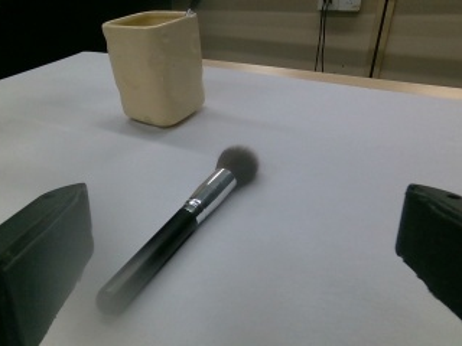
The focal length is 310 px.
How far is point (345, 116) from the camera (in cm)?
34.8
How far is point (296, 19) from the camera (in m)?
1.427
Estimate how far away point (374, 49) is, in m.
1.348
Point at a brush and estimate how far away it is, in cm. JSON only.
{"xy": [186, 215], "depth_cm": 21.6}
